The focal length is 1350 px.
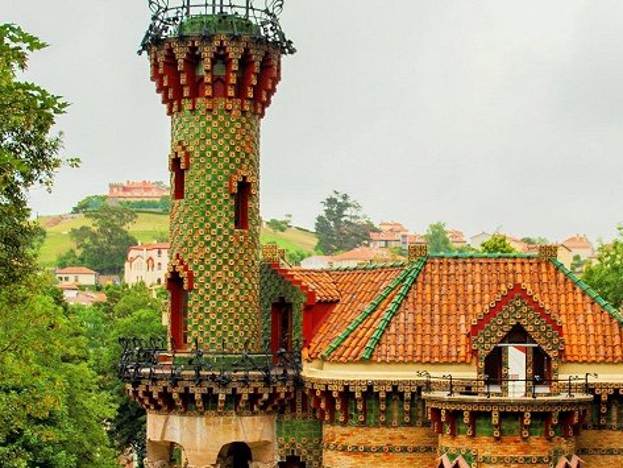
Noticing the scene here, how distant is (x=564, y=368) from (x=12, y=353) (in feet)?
57.8

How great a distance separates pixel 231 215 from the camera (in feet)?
100

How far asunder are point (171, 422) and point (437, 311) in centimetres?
634

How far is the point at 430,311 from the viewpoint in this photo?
96.7 feet

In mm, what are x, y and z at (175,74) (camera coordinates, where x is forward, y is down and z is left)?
(30890, -3621, 3081)

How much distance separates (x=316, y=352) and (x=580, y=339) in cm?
572

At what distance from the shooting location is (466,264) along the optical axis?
30.7 m

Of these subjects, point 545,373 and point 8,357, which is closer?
point 545,373

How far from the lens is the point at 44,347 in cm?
4373

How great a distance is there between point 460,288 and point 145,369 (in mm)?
7230

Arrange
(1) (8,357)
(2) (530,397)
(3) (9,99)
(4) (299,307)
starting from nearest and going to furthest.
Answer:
1. (3) (9,99)
2. (2) (530,397)
3. (4) (299,307)
4. (1) (8,357)

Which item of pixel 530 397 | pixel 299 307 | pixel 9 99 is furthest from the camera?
pixel 299 307

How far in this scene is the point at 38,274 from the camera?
147 feet

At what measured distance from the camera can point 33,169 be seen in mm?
33442

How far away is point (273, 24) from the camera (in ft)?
102

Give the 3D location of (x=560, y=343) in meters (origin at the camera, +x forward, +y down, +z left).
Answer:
(27.25, 2.22, -5.05)

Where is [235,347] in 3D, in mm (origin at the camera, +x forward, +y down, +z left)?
(30155, 2525, 1702)

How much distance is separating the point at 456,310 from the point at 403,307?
1.15 m

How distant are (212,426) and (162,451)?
201cm

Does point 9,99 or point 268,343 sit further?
point 268,343

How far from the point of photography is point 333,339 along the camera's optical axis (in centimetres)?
2976

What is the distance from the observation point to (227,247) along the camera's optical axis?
30.4m
